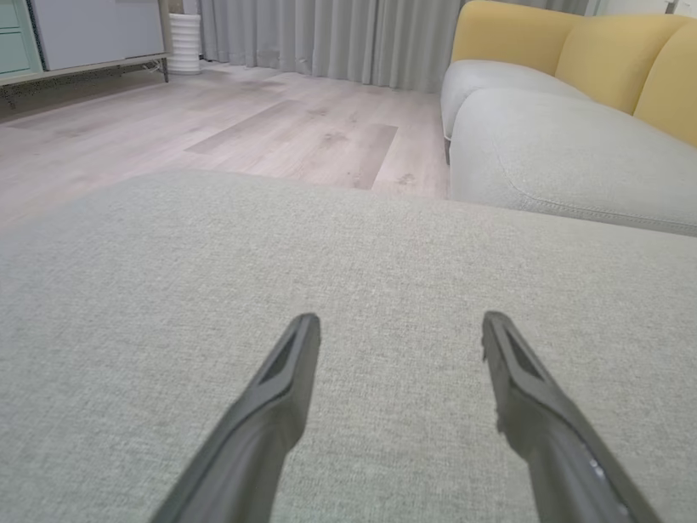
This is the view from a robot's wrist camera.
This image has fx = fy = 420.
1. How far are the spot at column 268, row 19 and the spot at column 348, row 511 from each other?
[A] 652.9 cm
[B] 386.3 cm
[B]
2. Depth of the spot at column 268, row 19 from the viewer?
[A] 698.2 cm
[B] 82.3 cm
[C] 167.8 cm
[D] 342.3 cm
[D]
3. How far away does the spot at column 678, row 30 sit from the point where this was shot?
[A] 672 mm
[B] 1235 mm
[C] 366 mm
[B]
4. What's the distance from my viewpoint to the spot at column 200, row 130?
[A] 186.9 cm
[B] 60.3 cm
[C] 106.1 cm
[A]
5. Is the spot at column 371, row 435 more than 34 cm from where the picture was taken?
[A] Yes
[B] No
[B]
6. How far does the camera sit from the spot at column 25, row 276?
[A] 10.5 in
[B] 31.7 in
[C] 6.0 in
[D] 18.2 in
[A]
